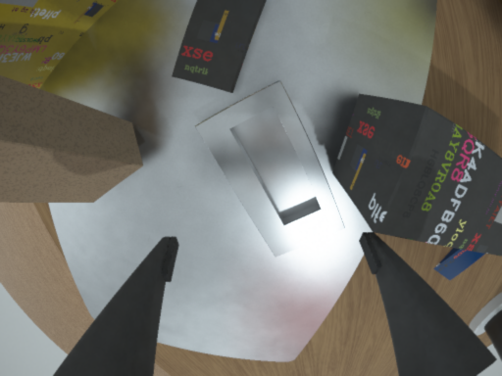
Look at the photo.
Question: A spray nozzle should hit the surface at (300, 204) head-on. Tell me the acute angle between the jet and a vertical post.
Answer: 1°.

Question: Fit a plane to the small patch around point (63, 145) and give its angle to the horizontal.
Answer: 90°.

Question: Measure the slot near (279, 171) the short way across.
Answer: 0.02 m.

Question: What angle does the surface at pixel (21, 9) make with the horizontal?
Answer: 90°.

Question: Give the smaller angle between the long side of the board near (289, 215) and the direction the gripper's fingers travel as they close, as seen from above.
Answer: 62°.

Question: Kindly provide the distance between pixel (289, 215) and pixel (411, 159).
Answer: 0.08 m.

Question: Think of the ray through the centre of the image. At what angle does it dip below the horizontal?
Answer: 65°.

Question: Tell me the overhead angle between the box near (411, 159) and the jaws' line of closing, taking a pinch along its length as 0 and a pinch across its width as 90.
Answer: 14°.

